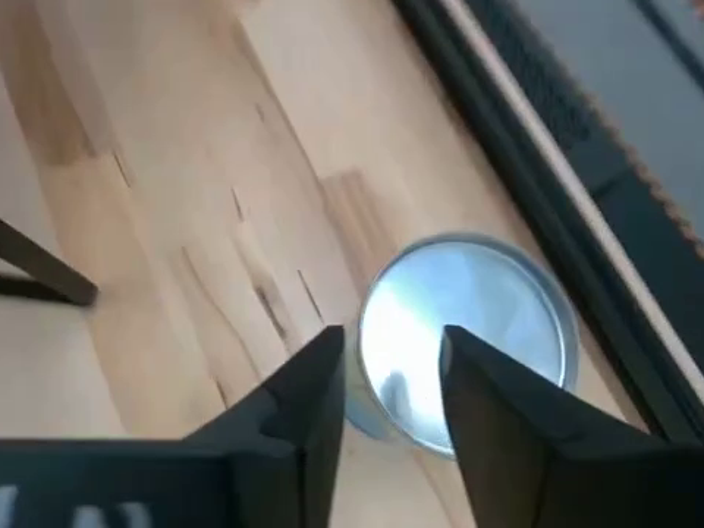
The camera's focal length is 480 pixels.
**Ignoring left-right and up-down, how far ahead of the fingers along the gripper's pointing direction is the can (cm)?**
about 3.9 centimetres

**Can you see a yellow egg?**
no

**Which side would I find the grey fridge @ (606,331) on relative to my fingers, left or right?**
not visible

